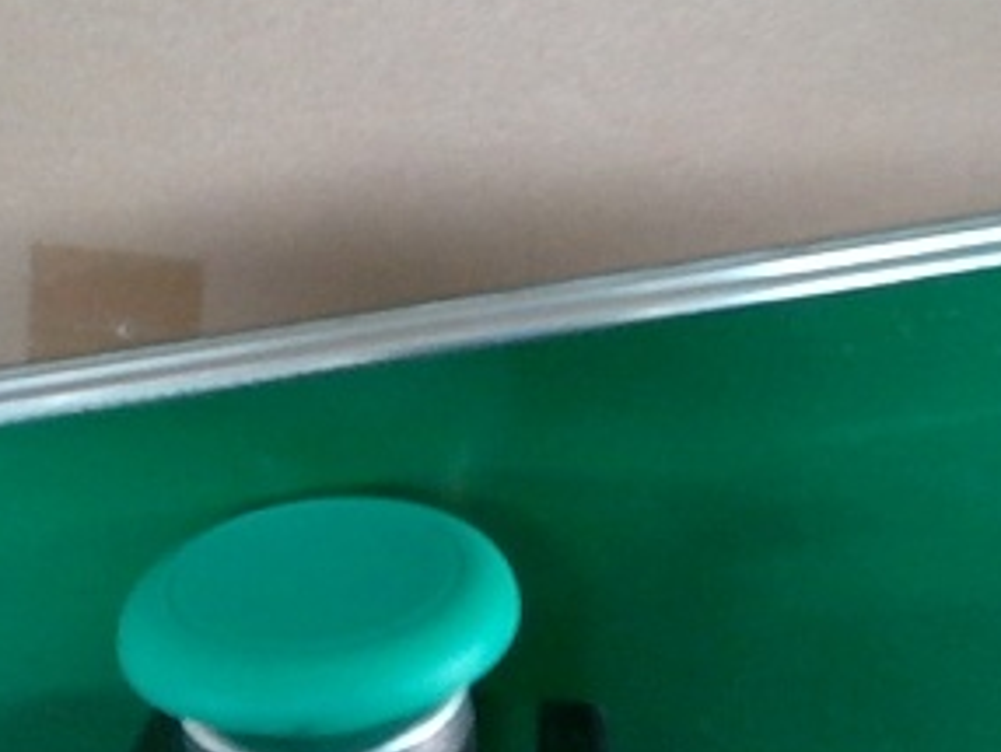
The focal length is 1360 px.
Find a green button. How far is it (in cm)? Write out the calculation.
Position in the image: (330, 617)
Opposite edges: (124, 619), (516, 619)
Apparent span = 516 - 124 = 392 px
Real span ≈ 3.9 cm
Distance = focal length × real span / apparent span = 1360 × 3.9 / 392 = 13.5 cm
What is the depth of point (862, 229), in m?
0.220
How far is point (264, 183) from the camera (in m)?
0.223
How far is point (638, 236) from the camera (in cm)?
22.2
